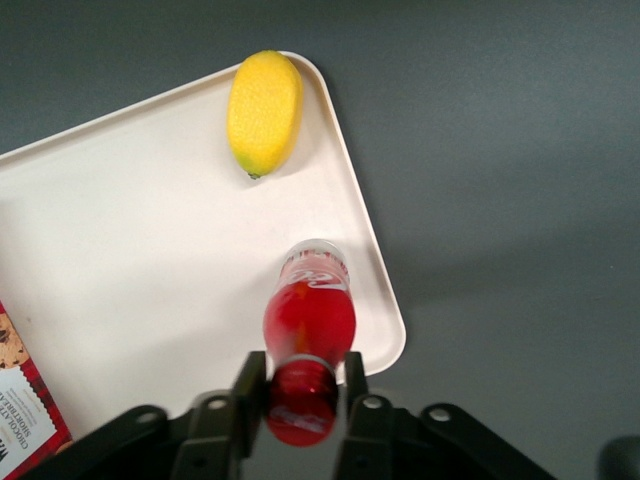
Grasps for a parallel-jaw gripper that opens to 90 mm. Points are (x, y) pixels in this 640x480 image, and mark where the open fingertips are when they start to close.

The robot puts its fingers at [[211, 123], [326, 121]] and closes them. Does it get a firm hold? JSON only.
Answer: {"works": true}

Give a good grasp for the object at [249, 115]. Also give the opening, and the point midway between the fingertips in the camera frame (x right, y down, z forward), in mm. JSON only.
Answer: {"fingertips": [[220, 111], [315, 128]], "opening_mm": 70, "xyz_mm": [-41, -88, 282]}

